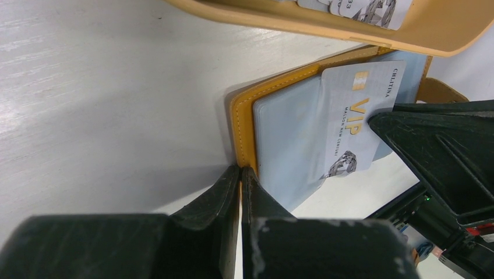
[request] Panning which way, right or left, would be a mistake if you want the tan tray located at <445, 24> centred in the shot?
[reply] left
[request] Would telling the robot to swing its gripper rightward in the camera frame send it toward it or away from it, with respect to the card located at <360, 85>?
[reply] toward it
